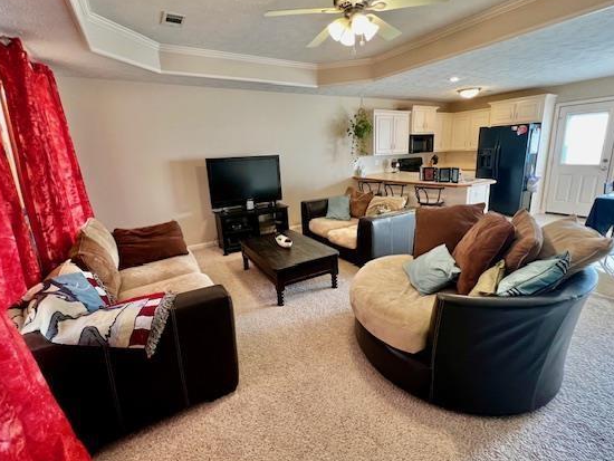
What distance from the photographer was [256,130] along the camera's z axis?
15.1ft

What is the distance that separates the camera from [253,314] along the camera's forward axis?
2.71 m

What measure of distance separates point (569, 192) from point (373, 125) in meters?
3.95

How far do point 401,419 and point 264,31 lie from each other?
3.55 m

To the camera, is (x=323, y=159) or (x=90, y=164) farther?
(x=323, y=159)

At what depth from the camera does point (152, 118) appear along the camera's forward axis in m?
3.90

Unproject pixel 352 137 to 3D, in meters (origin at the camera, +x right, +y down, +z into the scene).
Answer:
(0.88, -1.80, 5.56)

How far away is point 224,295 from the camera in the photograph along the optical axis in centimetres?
166

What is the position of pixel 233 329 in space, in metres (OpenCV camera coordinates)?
(-0.42, 0.57, 1.72)

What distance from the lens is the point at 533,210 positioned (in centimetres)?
571

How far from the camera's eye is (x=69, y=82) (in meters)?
3.40

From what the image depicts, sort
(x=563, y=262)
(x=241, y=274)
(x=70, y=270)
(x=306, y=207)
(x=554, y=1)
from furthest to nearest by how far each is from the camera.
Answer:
(x=306, y=207), (x=241, y=274), (x=554, y=1), (x=70, y=270), (x=563, y=262)

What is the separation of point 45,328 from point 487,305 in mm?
2047

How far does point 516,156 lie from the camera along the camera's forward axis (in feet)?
17.1

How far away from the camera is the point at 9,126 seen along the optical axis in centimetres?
231

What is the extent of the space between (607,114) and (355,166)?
4280 millimetres

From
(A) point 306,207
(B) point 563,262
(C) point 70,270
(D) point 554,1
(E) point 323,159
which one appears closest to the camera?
(B) point 563,262

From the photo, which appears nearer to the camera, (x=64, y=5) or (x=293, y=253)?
(x=64, y=5)

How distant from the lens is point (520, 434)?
4.90 feet

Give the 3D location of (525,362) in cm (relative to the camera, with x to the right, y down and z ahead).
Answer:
(111, 66, 148)

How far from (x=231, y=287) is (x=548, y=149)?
20.8ft

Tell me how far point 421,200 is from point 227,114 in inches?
127

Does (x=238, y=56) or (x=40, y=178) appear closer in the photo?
(x=40, y=178)
